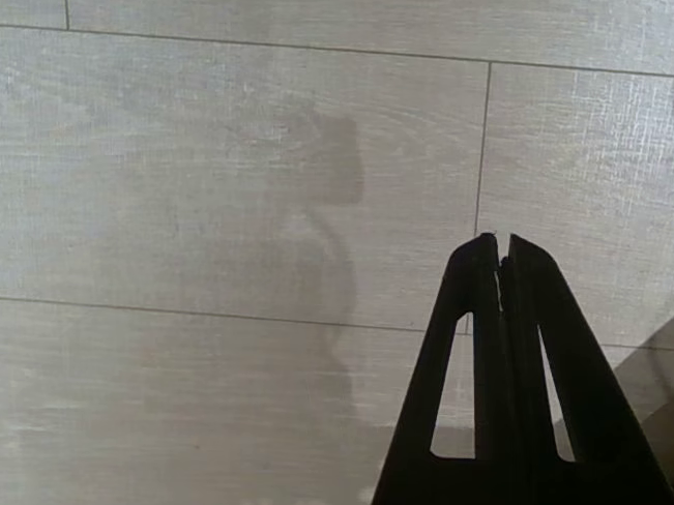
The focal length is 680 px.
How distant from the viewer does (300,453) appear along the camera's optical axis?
0.550 m

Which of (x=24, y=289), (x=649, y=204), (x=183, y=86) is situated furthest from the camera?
(x=24, y=289)

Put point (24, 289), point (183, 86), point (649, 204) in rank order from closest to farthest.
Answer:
point (649, 204), point (183, 86), point (24, 289)

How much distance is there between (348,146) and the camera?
48.4 centimetres

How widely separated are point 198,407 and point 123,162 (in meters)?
0.196

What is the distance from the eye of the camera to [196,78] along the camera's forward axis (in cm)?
49.2

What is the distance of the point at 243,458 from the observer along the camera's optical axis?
1.838 feet

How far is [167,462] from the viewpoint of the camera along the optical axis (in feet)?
1.880

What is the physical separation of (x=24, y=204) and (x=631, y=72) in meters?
0.444

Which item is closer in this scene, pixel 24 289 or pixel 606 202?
pixel 606 202

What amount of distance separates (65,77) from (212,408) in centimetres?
26.5

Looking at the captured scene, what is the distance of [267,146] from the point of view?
494 millimetres

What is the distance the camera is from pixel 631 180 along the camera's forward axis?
45.4 cm

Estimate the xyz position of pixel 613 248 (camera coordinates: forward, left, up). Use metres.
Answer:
(0.466, -0.200, 0.003)

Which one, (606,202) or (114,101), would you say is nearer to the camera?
(606,202)

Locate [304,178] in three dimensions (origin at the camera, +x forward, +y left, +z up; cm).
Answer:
(49.5, 2.1, 5.3)

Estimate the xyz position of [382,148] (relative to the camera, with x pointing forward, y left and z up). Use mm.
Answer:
(480, -34, 73)

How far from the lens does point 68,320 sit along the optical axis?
21.89 inches

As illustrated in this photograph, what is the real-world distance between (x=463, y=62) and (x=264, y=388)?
0.287m

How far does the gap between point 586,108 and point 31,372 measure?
0.471m

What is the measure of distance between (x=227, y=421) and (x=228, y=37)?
290mm

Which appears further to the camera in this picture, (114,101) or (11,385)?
(11,385)

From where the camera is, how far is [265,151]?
496 millimetres
